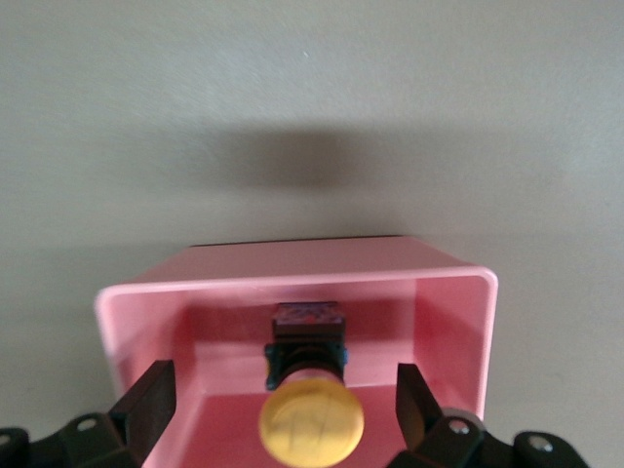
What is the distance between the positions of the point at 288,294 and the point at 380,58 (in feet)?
0.437

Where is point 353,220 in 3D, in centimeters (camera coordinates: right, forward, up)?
(2.1, 20.7, 0.8)

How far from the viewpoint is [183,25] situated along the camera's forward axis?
0.585ft

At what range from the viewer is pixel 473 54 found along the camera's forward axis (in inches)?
7.39

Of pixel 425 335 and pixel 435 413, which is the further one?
pixel 425 335

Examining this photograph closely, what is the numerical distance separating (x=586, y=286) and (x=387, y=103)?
0.162 m

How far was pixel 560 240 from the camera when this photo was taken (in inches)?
8.49

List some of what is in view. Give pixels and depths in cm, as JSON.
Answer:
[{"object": "pink box", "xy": [293, 268], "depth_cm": 15.3}, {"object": "yellow button", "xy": [310, 418], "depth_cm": 13.6}]

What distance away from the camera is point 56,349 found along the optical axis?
0.714 feet

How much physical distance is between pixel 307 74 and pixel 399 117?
5.1 centimetres

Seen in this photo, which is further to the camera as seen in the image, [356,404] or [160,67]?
[160,67]

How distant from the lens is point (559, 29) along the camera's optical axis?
0.613 feet

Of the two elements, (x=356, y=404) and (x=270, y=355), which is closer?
(x=356, y=404)

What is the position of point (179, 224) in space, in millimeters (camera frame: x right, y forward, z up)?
(-72, 202, 6)

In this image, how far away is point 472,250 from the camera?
0.703 feet

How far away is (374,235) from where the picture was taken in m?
0.210

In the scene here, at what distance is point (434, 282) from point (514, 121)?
3.73 inches

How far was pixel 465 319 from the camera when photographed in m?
0.164
